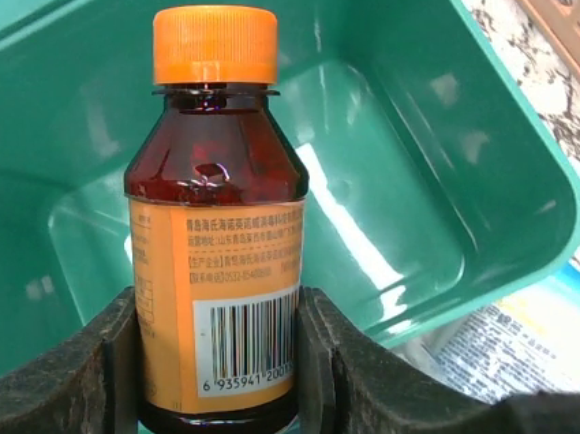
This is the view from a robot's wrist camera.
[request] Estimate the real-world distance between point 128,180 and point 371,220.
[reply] 7.3 inches
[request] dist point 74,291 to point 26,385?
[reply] 9.1 inches
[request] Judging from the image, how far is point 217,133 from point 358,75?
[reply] 7.9 inches
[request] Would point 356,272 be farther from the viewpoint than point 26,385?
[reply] yes
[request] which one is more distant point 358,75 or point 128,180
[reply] point 358,75
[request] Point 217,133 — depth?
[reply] 4.4 inches
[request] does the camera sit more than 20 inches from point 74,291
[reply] no
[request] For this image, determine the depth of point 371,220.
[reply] 11.2 inches
